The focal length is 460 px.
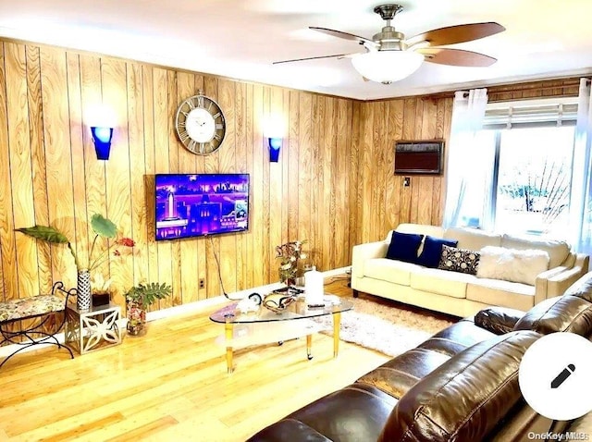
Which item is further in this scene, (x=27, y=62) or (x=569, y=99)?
(x=569, y=99)

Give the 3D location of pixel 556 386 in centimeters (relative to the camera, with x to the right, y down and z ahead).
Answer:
(43, 27, 75)

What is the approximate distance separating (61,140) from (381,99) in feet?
13.1

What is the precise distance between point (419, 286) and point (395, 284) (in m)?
0.30

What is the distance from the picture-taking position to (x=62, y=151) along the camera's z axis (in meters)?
3.72

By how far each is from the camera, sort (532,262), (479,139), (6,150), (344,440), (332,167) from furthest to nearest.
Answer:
1. (332,167)
2. (479,139)
3. (532,262)
4. (6,150)
5. (344,440)

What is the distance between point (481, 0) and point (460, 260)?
2.71m

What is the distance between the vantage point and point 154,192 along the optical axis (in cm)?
422

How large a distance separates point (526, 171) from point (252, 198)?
121 inches

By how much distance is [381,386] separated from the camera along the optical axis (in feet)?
7.10

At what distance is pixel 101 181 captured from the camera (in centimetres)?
395

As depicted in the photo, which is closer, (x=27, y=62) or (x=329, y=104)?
(x=27, y=62)

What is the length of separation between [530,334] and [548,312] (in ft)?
1.49

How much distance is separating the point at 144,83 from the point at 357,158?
10.5 ft

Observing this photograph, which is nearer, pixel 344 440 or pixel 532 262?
pixel 344 440

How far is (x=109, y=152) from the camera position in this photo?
12.9 feet

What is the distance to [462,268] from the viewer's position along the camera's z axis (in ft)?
15.2

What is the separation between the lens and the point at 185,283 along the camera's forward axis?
4.64 metres

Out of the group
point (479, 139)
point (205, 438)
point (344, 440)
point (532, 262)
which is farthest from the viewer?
point (479, 139)

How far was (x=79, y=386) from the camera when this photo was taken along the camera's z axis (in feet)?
10.2

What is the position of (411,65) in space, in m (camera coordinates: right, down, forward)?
(0.66, -0.90, 2.62)

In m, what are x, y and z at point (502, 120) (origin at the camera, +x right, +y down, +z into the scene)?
(2.29, -1.11, 5.05)

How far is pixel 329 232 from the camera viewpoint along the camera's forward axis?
6133 millimetres
